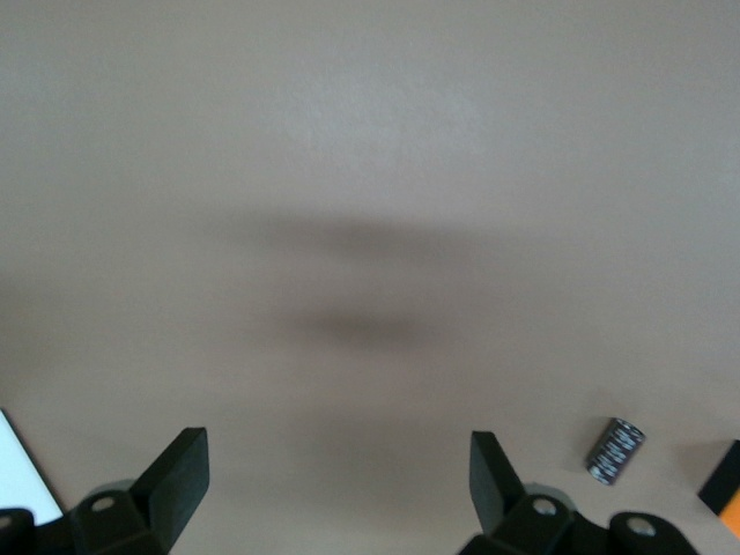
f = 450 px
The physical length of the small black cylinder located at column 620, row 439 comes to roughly 6.5 cm.
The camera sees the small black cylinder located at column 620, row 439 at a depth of 43.9 cm.
